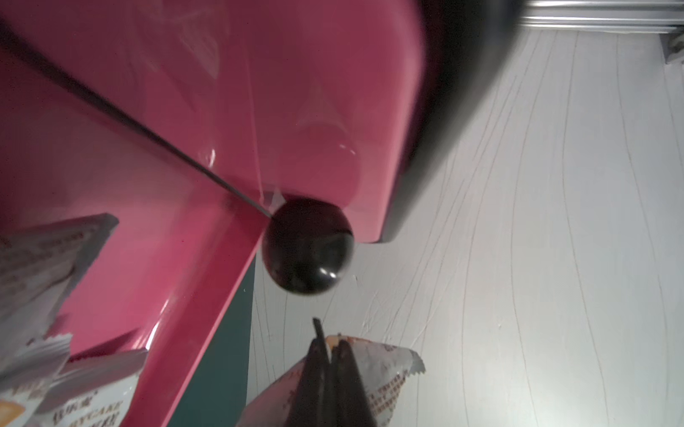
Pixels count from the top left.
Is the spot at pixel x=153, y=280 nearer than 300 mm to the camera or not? Yes.
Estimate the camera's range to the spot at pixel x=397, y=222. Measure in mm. 115 mm.
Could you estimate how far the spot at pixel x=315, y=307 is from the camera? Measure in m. 0.480 m.
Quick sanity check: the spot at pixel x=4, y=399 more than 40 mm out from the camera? Yes.
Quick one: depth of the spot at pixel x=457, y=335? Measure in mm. 455 mm.
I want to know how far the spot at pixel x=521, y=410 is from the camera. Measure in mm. 452 mm.
